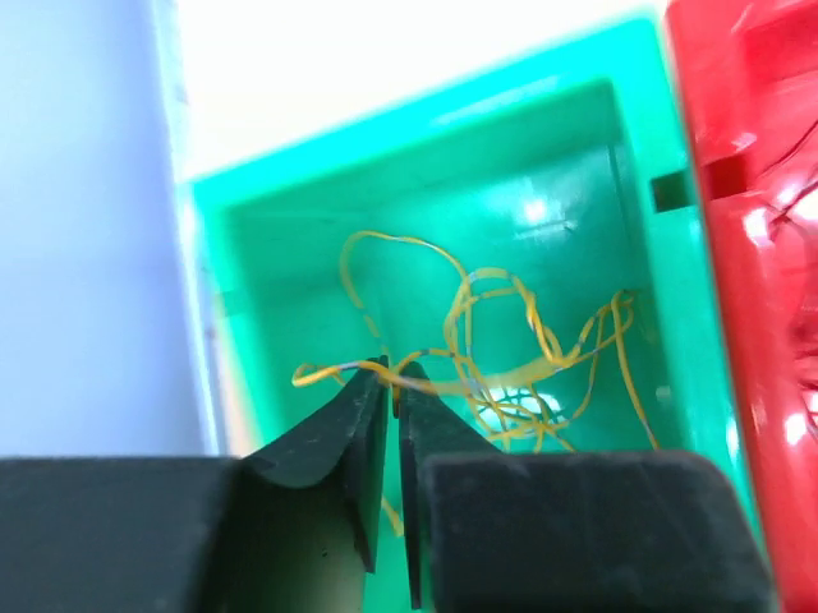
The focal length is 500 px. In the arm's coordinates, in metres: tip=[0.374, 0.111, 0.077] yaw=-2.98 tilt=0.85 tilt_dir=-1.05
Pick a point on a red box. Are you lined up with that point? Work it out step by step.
Red box: at (745, 54)
Spot straight below the gripper: (392, 368)
Offset right in the image ≈ 0.081 m
Offset up in the image ≈ 0.069 m
Image right, in the arm's axes = (cos(yaw), sin(yaw)) = (cos(-2.98), sin(-2.98)) = (-0.987, -0.161)
Image up, in the arm's axes = (-sin(yaw), cos(yaw)) = (0.161, -0.987)
Move = offset right × image right + offset up × image up = 0.081 × (-0.987, -0.161) + 0.069 × (0.161, -0.987) = (-0.069, -0.081) m
Target = tip + move = (0.374, 0.111) + (-0.069, -0.081) = (0.305, 0.030) m
Distance to move = √((-0.069)² + (-0.081)²) = 0.106 m
Lined up (within 0.02 m)? 0.106 ≥ 0.02, so no
